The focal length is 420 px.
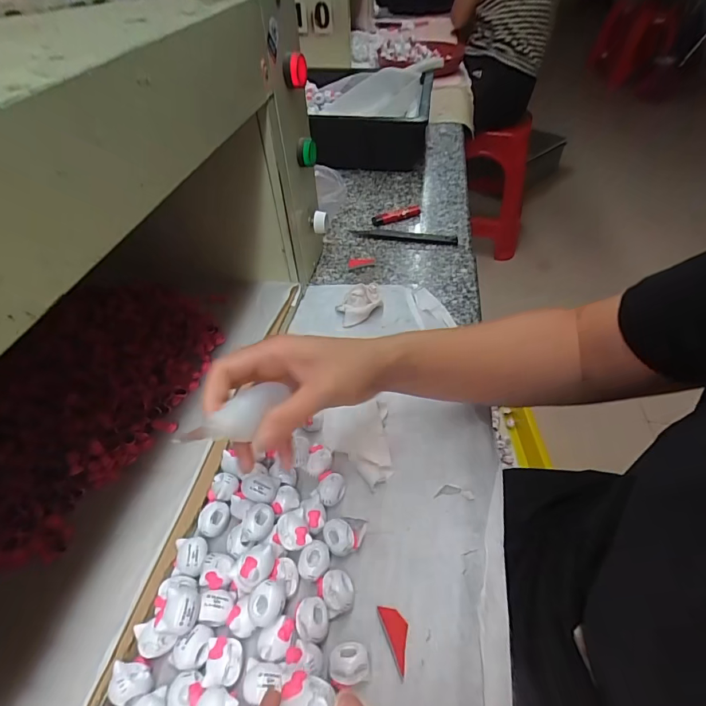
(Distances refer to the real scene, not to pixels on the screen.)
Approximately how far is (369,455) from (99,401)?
0.252 metres

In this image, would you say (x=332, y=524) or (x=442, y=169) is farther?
(x=442, y=169)

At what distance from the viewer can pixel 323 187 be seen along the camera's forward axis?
57.1 centimetres

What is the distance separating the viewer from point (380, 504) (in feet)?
1.079

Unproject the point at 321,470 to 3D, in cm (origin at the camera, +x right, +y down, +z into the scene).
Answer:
(-2.6, 9.5, 34.0)

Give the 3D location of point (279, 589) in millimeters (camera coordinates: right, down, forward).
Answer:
(-46, 148, 263)

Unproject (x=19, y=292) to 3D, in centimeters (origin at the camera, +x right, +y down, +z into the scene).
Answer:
(-12.9, -2.3, 16.2)

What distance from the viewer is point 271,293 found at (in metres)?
0.495

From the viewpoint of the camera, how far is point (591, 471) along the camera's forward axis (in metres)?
0.488

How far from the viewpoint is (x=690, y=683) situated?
19.0 cm

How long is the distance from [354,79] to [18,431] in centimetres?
117.3

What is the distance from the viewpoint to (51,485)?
0.331 meters

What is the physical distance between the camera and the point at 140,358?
1.384 feet

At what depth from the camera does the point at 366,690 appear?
9.75 inches

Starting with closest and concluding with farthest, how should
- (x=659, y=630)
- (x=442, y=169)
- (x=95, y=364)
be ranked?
(x=659, y=630)
(x=95, y=364)
(x=442, y=169)

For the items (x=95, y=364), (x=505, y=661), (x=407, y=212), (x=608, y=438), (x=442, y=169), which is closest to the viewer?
(x=505, y=661)

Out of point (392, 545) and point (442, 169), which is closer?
point (392, 545)

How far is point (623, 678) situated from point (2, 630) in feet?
1.222

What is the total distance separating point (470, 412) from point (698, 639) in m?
0.214

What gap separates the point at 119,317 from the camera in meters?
0.460

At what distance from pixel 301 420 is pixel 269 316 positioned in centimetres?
24.2

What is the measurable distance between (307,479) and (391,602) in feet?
0.356

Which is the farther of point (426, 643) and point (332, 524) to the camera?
point (332, 524)
